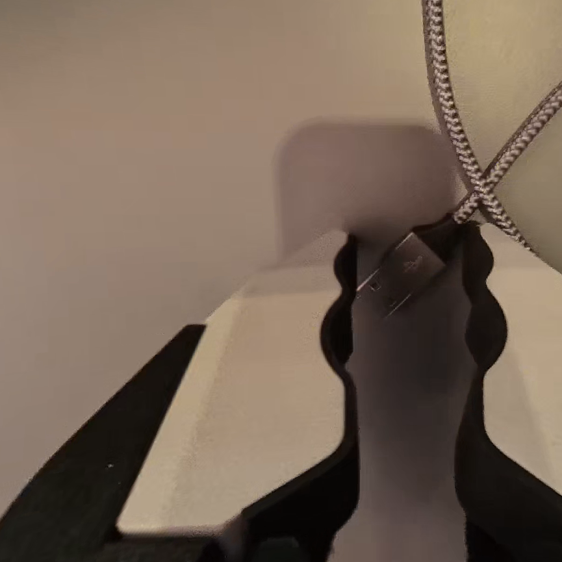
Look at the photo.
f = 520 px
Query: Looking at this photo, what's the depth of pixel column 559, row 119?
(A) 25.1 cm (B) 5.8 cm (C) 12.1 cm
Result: C
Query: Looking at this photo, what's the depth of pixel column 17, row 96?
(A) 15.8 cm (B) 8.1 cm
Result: A
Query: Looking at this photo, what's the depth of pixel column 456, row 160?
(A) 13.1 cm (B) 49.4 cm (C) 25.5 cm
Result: A
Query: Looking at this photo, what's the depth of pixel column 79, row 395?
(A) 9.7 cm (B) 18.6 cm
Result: B
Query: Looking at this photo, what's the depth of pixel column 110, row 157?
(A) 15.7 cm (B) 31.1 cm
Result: A
